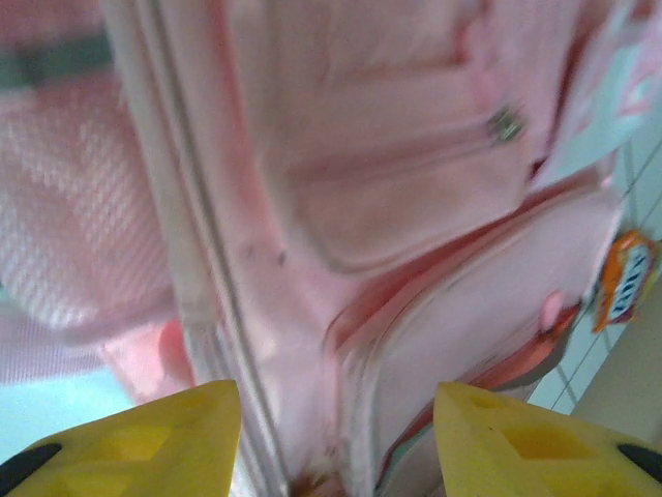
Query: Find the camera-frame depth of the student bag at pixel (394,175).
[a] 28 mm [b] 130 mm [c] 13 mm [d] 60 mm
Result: b
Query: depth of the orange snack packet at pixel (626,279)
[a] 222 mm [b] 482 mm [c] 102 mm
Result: b
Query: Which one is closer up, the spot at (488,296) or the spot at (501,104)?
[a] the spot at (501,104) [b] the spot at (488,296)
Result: a
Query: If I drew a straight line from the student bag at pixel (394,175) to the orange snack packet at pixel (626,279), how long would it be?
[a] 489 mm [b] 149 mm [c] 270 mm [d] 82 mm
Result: a
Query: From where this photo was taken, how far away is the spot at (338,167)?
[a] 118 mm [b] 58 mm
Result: a
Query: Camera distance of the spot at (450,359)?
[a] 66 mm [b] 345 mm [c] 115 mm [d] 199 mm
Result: d
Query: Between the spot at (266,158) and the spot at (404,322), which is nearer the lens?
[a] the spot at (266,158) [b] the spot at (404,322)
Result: a
